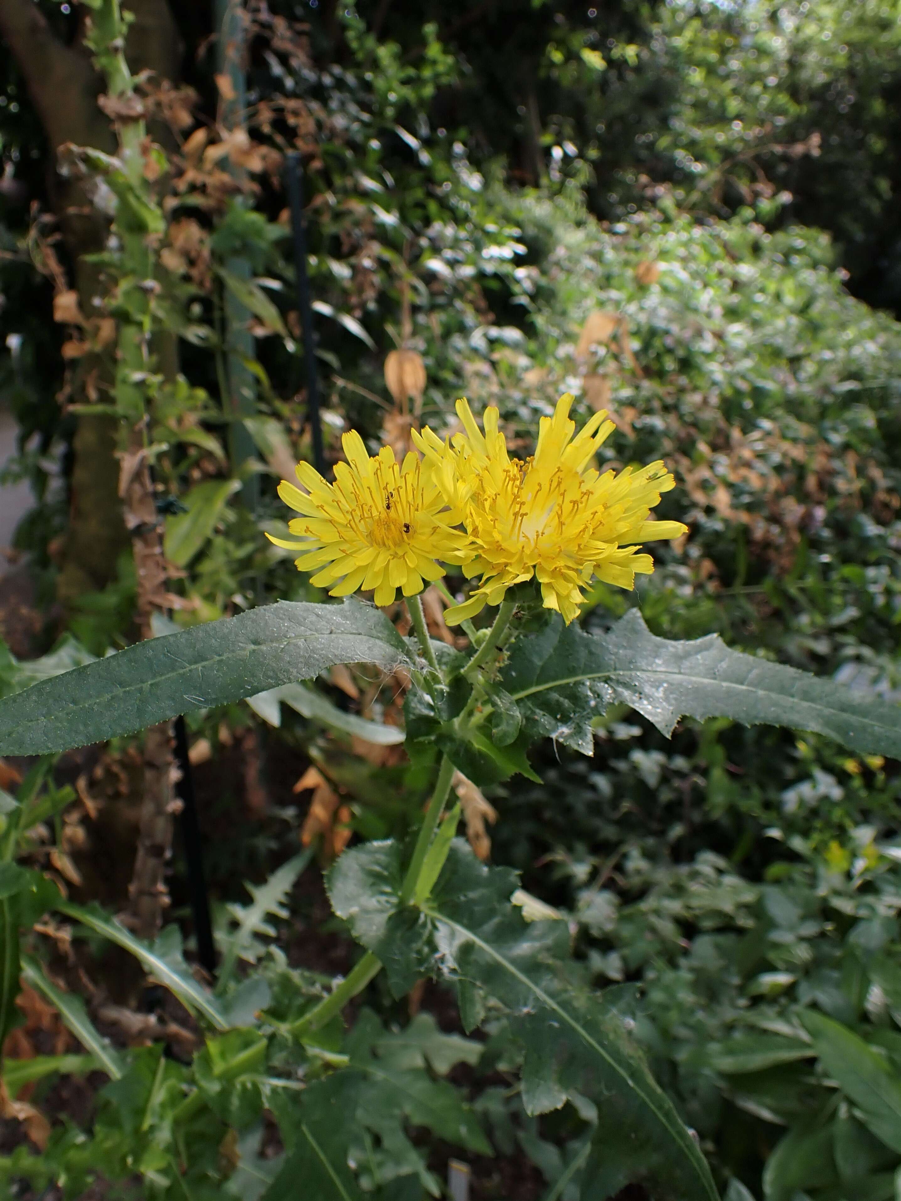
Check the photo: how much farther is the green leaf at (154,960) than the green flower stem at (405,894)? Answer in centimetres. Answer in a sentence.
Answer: Depth-wise, the green leaf at (154,960) exceeds the green flower stem at (405,894) by 4.8 cm.
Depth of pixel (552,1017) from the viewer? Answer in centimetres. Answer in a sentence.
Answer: Pixel (552,1017) lies at roughly 23.2 cm from the camera.
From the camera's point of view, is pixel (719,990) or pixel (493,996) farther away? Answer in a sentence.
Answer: Between pixel (493,996) and pixel (719,990), the one lying at greater depth is pixel (719,990).
